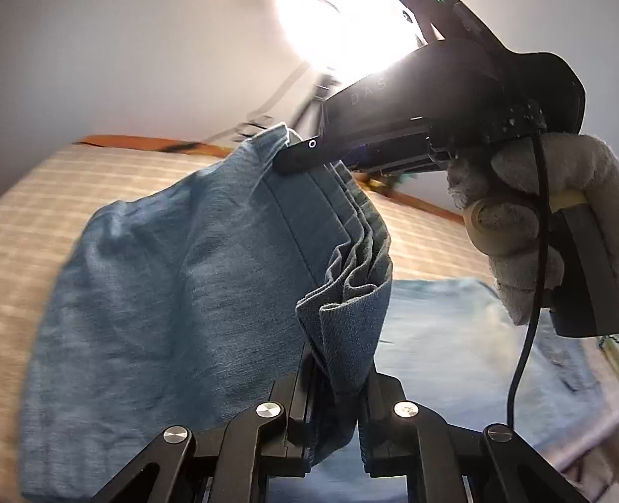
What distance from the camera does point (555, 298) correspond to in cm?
9.7

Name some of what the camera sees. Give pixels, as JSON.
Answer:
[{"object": "beige checked cover", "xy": [11, 220]}]

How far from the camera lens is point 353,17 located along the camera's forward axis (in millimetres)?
422

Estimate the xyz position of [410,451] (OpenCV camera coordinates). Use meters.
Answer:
(0.025, 0.051, 0.061)

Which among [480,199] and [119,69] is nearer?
[480,199]

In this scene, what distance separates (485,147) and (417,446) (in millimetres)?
118

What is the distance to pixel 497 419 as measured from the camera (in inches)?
9.38

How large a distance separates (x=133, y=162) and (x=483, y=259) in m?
0.723

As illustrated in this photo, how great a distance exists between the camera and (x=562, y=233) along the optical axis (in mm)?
93

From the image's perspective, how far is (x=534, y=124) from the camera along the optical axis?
0.279 feet

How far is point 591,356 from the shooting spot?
0.403 meters

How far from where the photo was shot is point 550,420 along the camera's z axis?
24.3 centimetres

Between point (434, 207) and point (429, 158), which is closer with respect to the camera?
point (429, 158)

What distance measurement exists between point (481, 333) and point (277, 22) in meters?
0.608

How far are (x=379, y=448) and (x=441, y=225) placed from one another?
654 mm

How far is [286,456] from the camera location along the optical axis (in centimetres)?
6.3

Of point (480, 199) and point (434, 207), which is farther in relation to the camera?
point (434, 207)

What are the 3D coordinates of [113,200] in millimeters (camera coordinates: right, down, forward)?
(-275, -75, 353)
